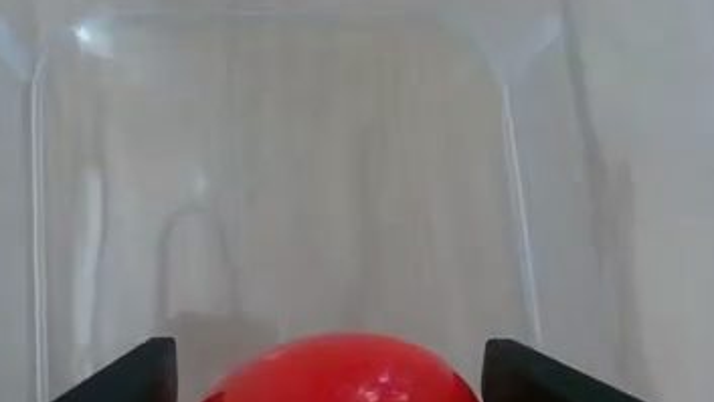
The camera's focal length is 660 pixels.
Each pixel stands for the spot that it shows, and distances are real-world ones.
The point at <664, 166> and the point at <439, 59> sit about 65 mm from each other.
The camera sees the point at <257, 41> at a depth of 163 mm.
The point at <346, 176> appears at a camera distance of 160 mm.
In camera coordinates, the point at <233, 43> has a depth of 162 mm.
From the viewpoint of this photo, the point at <670, 340> is 169 mm away.
Along the camera's viewing axis, the point at <397, 154> is 165 mm out.
Seen from the camera, the point at <664, 166> lies at a depth of 181 mm.
In this image, the depth of the point at <439, 59> is roughly 173 mm.
